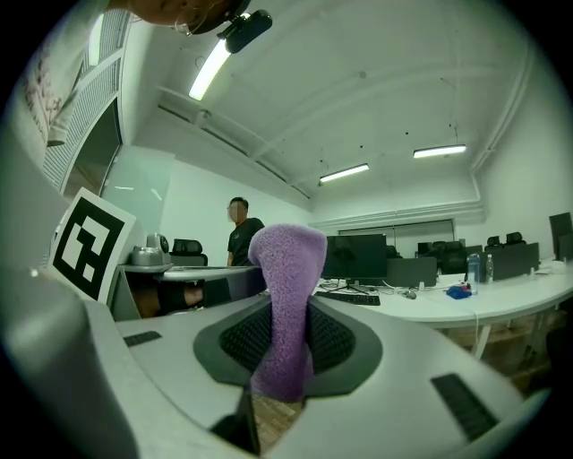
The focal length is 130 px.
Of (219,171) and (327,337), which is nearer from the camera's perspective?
(327,337)

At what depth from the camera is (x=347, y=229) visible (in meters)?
4.033

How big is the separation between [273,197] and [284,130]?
5.775 feet

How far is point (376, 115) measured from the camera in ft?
5.893

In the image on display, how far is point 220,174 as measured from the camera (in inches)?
102.40

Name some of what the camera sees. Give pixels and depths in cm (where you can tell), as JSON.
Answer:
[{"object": "keyboard", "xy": [351, 299]}, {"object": "cloth", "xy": [285, 305], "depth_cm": 9.0}]

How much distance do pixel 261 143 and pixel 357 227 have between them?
3.499m

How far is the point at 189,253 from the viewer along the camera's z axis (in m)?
1.284

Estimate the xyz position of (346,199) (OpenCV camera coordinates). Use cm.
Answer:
(182.7, -96.9, 413.0)

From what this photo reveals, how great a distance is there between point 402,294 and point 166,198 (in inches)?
126.26

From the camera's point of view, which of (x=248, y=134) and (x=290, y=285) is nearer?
(x=290, y=285)

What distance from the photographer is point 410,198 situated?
9.236ft

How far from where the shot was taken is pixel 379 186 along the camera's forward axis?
3.412m

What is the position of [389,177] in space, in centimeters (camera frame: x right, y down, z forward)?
(283.3, -146.7, 320.8)

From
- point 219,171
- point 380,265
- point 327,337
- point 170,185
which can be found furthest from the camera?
point 219,171

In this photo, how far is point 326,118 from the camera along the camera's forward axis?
213.9 centimetres

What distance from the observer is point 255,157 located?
10.469 feet

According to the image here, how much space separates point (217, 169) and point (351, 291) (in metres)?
3.125
